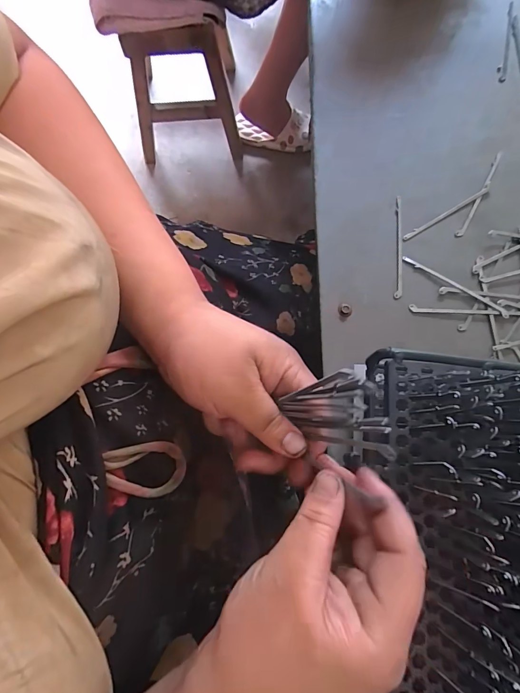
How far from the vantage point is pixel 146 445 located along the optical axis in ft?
0.724

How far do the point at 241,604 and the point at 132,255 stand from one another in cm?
19.7

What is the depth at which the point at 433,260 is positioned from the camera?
1.203 ft

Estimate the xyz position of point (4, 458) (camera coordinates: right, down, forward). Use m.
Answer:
(-0.118, 0.052, 0.168)

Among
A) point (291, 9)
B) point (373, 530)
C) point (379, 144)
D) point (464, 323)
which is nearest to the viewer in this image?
point (373, 530)

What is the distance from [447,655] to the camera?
0.212 m

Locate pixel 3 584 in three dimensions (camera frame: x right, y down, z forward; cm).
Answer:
(-10.2, 9.4, 14.4)

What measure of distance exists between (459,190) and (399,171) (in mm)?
66

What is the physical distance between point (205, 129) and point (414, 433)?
98.7cm

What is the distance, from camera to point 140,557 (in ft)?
0.701

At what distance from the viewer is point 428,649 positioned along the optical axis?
8.43 inches

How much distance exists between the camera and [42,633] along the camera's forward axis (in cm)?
14.7

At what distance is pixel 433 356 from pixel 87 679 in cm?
26.2

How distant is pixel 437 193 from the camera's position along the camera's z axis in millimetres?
379

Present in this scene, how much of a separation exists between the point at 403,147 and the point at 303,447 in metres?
0.347

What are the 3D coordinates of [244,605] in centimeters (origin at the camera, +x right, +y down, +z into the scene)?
(-0.7, 11.8, 16.6)

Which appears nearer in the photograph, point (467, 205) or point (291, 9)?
point (467, 205)

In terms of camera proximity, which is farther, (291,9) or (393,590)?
(291,9)

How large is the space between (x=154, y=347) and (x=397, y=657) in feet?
0.637

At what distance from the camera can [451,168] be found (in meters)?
0.384

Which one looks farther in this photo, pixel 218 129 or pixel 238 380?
pixel 218 129

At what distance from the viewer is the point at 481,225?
37.1 centimetres

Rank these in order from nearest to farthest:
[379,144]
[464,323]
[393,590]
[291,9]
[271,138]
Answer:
[393,590]
[464,323]
[379,144]
[291,9]
[271,138]
